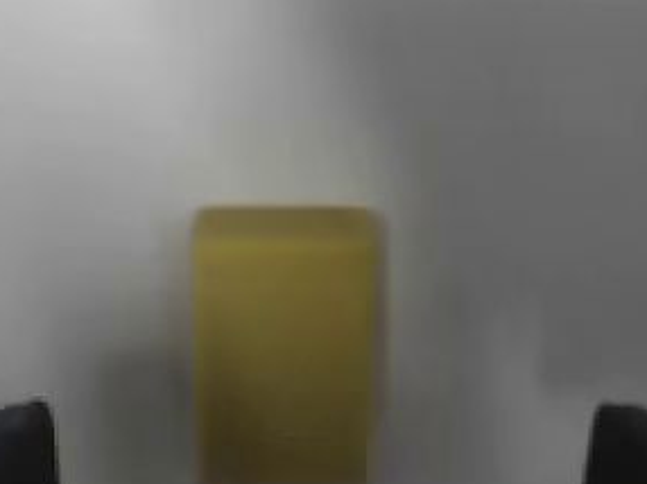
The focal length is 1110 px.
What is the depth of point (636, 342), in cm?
14.2
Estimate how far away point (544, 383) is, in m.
0.144
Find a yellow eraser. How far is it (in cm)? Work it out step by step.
Location: (288, 342)
Edges: (193, 348), (381, 348)
Size in pixels = 381 - 193 = 188 px
Actual size ≈ 2.2 cm
Distance = focal length * actual size / size in pixels = 1110 * 2.2 / 188 = 13.0 cm
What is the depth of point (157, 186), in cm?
13.6
